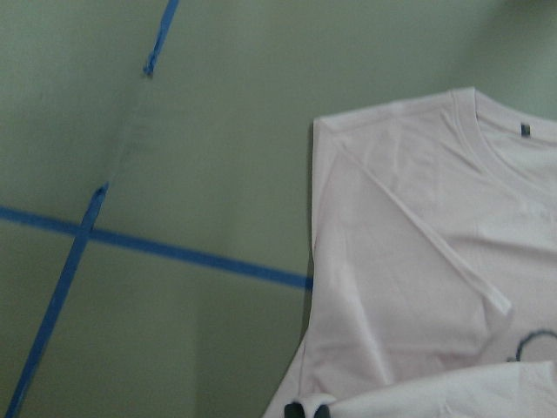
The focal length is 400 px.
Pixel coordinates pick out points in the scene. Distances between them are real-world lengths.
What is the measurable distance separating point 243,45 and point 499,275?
30.4cm

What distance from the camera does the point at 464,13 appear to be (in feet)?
1.377

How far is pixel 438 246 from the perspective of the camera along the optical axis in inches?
12.92

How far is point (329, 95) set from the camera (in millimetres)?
375

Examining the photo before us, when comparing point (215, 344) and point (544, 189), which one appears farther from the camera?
point (544, 189)

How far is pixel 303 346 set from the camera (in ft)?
0.976

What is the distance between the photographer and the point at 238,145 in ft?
1.152

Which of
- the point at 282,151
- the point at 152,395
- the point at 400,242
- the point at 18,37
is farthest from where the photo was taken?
the point at 18,37

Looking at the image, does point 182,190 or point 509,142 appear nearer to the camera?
point 182,190

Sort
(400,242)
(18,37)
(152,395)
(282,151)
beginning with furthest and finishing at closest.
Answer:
(18,37), (282,151), (400,242), (152,395)

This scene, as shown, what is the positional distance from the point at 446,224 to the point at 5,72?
1.338 feet

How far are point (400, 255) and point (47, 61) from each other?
356 mm

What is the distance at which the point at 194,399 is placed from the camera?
11.07 inches

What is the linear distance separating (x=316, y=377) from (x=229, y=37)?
0.313 meters

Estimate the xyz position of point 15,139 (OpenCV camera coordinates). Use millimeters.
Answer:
(-222, -60, 340)

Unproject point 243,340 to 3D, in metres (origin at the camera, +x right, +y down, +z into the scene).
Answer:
(-0.026, 0.094, 0.297)

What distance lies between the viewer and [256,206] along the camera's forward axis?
0.333 m

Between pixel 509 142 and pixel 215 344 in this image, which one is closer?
pixel 215 344

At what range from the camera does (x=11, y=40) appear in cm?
37.3

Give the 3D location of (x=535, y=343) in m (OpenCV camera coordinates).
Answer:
(0.196, 0.101, 0.307)

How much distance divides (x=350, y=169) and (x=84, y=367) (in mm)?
254

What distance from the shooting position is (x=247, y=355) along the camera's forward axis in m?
0.293

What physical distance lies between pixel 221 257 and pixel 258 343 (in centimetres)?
7.1
